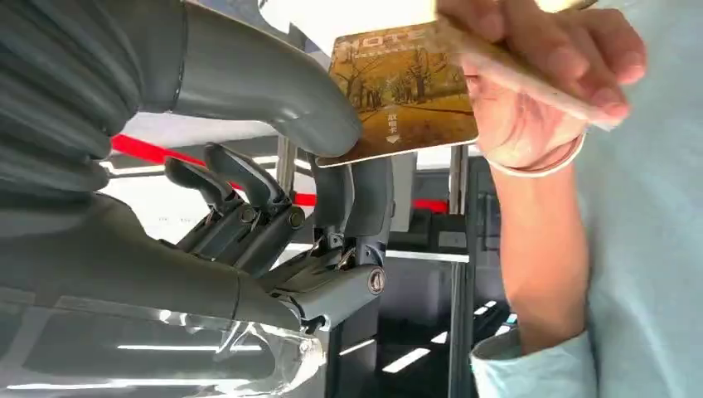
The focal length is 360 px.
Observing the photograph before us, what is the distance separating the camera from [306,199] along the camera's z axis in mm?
1452

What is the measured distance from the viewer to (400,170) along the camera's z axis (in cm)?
106.4

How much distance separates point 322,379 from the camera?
376.8cm

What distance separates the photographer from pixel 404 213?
1.023 meters
